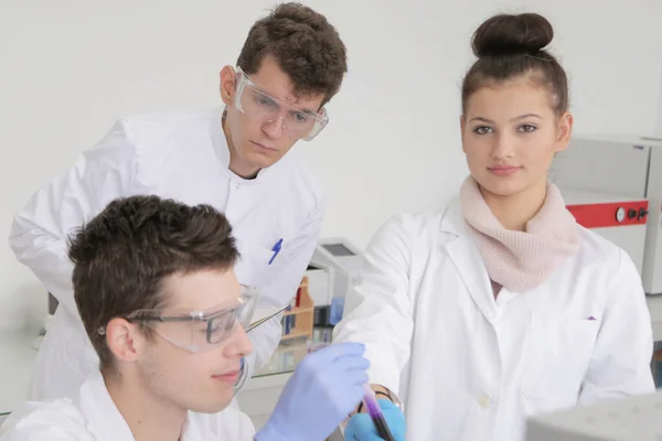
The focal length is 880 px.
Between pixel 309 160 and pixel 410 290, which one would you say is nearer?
pixel 410 290

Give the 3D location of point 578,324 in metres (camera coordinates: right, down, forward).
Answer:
(0.43, 0.18, 1.51)

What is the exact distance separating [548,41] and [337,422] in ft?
2.57

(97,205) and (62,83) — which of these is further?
(62,83)

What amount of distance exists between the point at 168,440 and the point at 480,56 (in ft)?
2.85

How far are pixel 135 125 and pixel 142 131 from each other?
0.07 ft

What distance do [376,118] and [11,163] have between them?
127 centimetres

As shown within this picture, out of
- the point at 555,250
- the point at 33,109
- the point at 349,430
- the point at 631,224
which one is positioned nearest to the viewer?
the point at 349,430

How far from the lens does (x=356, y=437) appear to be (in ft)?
4.23

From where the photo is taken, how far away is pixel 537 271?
5.04ft

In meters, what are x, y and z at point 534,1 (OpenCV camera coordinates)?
(0.80, -0.86, 3.44)

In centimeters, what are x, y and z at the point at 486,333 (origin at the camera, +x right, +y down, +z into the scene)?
(27, 20, 153)

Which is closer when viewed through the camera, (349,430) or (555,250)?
(349,430)

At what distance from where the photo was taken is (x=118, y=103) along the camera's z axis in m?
2.66

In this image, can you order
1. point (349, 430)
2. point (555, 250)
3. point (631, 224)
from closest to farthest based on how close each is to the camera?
point (349, 430), point (555, 250), point (631, 224)

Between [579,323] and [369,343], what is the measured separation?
0.38 meters

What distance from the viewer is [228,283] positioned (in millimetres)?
1309

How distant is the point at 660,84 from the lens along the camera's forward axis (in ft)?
12.8

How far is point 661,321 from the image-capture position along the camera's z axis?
289cm

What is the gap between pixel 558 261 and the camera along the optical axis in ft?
5.12

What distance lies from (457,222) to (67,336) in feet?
2.71

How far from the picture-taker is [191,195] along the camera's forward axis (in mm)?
1813

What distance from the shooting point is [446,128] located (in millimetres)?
3330
